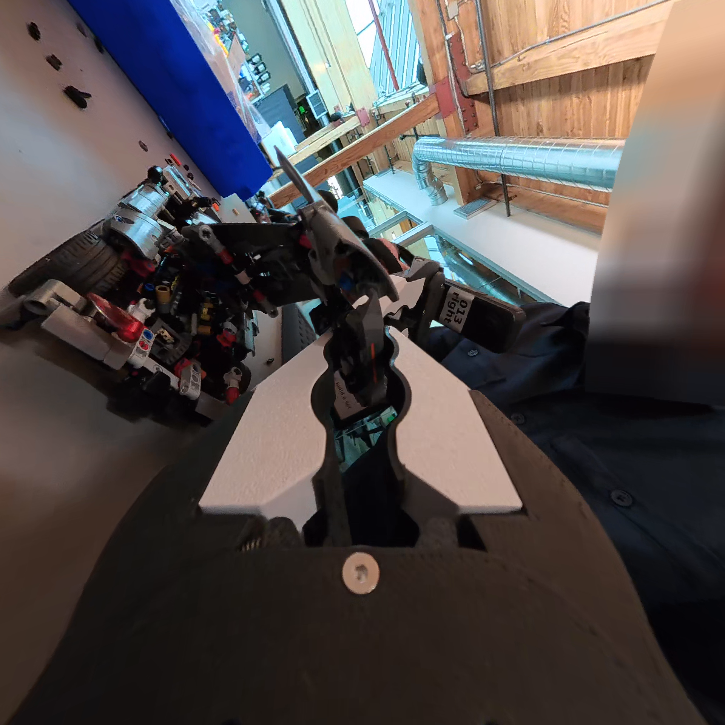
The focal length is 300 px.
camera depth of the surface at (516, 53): 282.4 cm
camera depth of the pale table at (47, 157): 20.8 cm
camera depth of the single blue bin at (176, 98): 43.0 cm
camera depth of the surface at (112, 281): 15.2 cm
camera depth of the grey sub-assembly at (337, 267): 12.8 cm
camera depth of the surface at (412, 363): 10.7 cm
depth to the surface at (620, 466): 28.7 cm
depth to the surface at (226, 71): 44.5 cm
